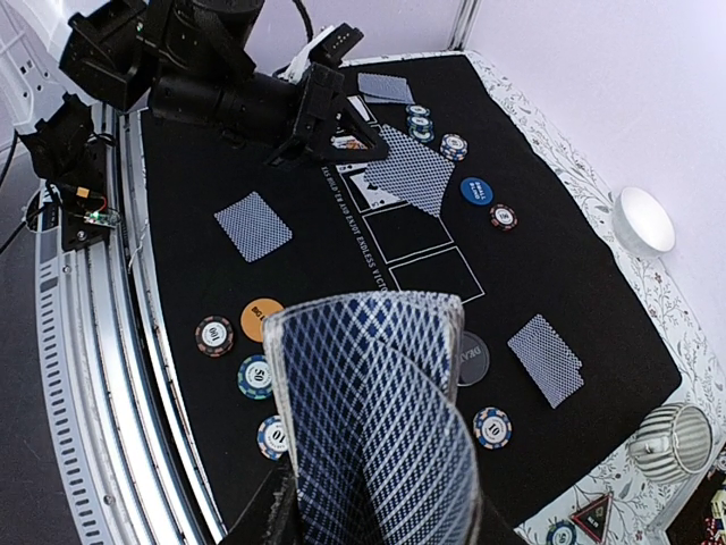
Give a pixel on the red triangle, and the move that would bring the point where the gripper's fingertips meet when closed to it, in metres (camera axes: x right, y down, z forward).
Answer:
(592,517), offset (0.255, 0.226, 0.228)

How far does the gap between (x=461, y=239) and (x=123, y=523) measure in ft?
1.64

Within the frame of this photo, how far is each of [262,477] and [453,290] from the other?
0.29m

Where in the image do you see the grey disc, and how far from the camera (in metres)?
(471,361), 0.395 metres

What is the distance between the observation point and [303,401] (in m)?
0.06

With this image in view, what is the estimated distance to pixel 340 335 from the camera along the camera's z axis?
2.68 inches

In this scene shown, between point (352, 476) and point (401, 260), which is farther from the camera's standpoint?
point (401, 260)

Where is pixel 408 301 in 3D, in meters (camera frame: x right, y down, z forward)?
(0.008, 0.006, 0.068)

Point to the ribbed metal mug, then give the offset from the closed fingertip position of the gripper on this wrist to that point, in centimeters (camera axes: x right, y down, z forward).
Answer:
(669, 441), offset (33.4, 13.6, 21.0)

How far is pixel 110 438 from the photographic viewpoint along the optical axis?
304mm

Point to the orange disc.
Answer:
(259, 316)

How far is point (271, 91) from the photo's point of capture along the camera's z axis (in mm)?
263

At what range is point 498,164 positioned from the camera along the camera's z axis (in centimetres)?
55.5

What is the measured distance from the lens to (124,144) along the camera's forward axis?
487mm

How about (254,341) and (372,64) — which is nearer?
(254,341)

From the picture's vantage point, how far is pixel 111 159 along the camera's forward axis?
18.36 inches

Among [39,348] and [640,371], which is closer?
[39,348]

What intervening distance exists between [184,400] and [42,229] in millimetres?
326

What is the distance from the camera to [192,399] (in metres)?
0.34

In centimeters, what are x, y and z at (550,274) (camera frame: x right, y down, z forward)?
(24.4, 0.6, 47.0)

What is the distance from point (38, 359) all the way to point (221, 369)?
23.2 centimetres
